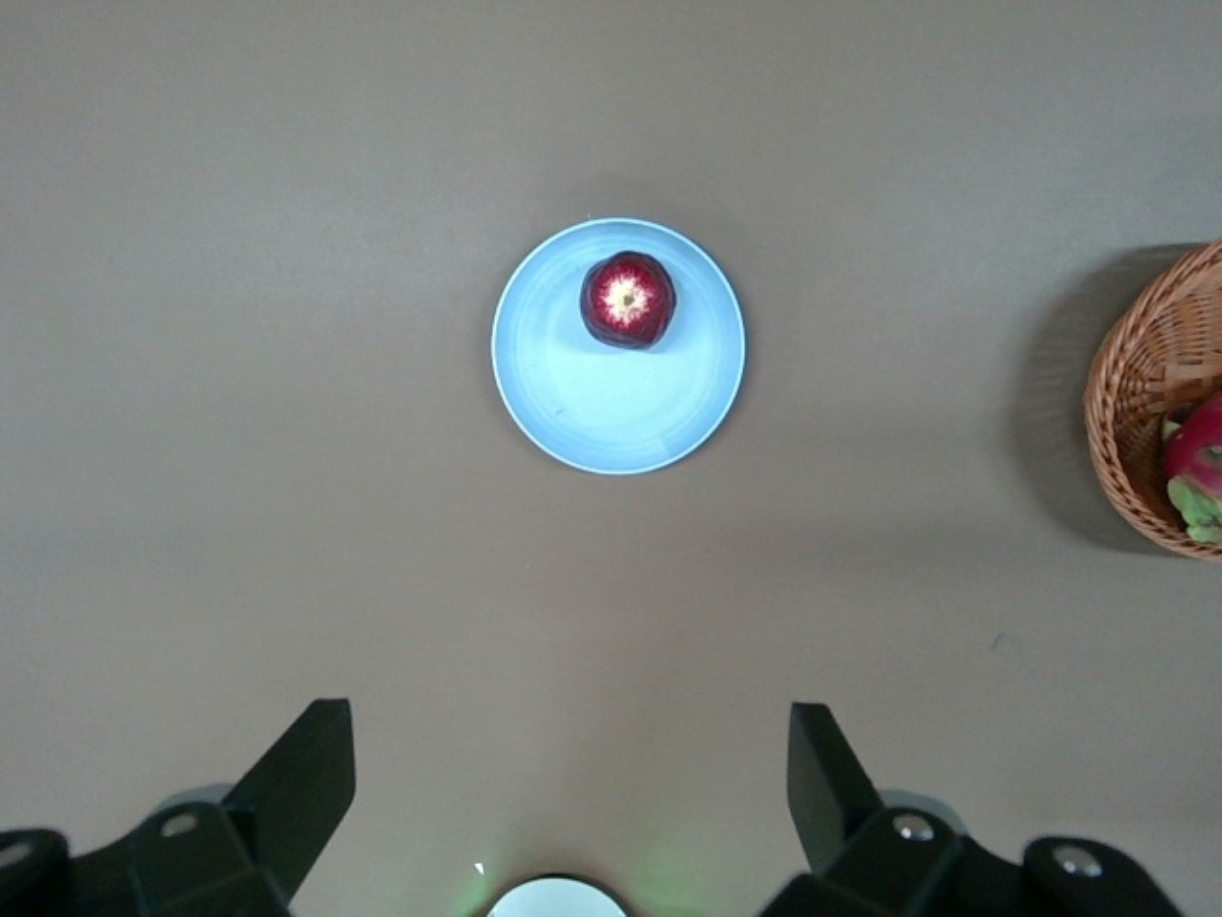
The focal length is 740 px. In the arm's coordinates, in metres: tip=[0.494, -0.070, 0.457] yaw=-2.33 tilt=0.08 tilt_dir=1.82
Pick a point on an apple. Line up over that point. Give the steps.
Apple: pixel (625, 291)
Where the gripper would land: (626, 460)
Offset right in the picture ≈ 0.003 m
Offset up in the picture ≈ 0.129 m
Picture right, in the arm's axes = (cos(yaw), sin(yaw)) = (cos(-2.33), sin(-2.33)) = (-0.688, -0.725)
Picture up, in the arm's axes = (-sin(yaw), cos(yaw)) = (0.725, -0.688)
Move = offset right × picture right + offset up × picture up = 0.003 × (-0.688, -0.725) + 0.129 × (0.725, -0.688) = (0.091, -0.091) m
Goal = tip + move = (0.494, -0.070) + (0.091, -0.091) = (0.585, -0.161) m
Length of the move = √(0.091² + (-0.091)²) = 0.129 m
Lined up before moving (within 0.02 m)? 0.129 ≥ 0.02, so no
